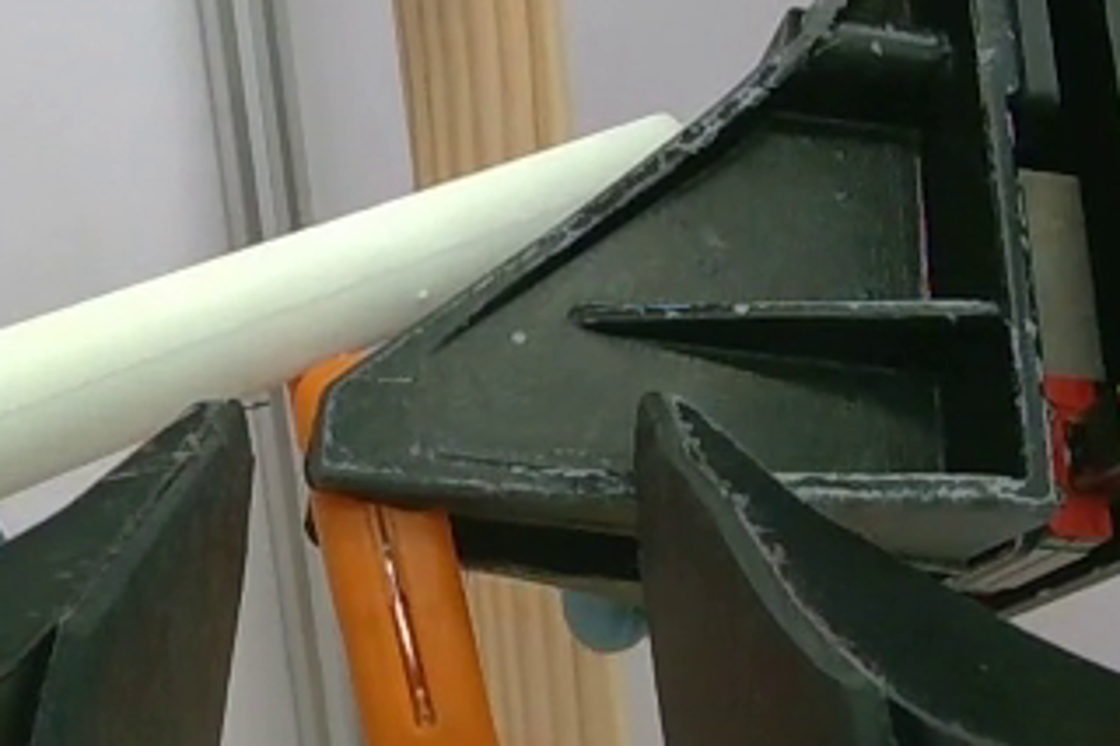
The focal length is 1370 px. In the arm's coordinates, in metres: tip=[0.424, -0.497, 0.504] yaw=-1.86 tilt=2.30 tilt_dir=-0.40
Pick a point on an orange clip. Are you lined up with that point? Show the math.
Orange clip: pixel (390, 555)
Where the gripper would land if lowered vertically: (472, 703)
Gap right in the image ≈ -0.008 m
Gap up in the image ≈ 0.008 m
Image right, in the arm's axes = (cos(yaw), sin(yaw)) = (cos(-1.86), sin(-1.86)) = (-0.285, -0.958)
Image up, in the arm's axes = (-sin(yaw), cos(yaw)) = (0.958, -0.285)
Move = gap right · image right + gap up · image up = -0.008 · (-0.285, -0.958) + 0.008 · (0.958, -0.285) = (0.010, 0.005) m
Goal = tip + move = (0.424, -0.497) + (0.010, 0.005) = (0.434, -0.492) m
Distance to move = √(0.010² + 0.005²) = 0.011 m
Lined up (within 0.02 m)? 0.011 < 0.02, so yes
